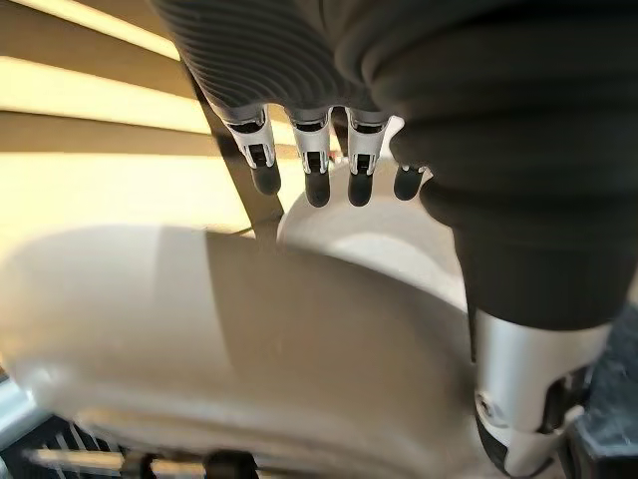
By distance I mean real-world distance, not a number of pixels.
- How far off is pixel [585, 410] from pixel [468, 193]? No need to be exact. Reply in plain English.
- Pixel [468, 193] and pixel [585, 410] are 62 mm apart.
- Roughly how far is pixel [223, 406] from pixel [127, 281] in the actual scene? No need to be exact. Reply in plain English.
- As the crow flies, pixel [223, 406] to pixel [127, 281] is 60 mm.
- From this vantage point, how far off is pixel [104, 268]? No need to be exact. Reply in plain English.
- The depth at pixel [104, 268] is 123 mm.
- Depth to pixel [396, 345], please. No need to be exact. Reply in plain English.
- In this image, the depth of pixel [396, 345] is roughly 108 mm.
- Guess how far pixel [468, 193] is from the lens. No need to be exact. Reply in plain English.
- The distance from the camera to pixel [468, 193] comes out to 60 mm.
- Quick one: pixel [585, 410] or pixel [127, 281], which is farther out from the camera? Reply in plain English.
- Comparing pixel [585, 410] and pixel [127, 281], the more distant object is pixel [127, 281].
